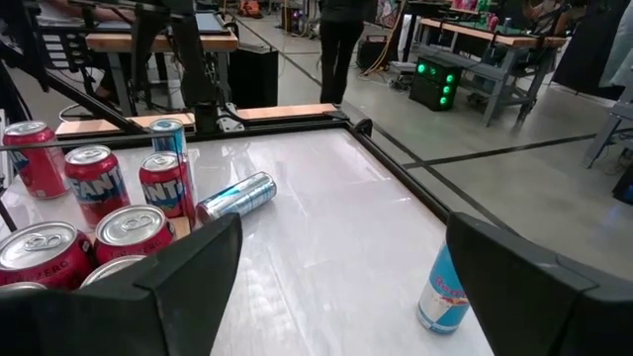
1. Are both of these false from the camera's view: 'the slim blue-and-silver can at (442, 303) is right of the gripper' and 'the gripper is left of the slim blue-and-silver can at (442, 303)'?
no
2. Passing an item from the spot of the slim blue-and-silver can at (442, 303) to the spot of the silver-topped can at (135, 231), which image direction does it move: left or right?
left
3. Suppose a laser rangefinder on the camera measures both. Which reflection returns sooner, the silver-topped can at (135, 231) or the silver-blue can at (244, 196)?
the silver-topped can
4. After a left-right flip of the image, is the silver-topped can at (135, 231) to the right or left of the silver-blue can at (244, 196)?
right
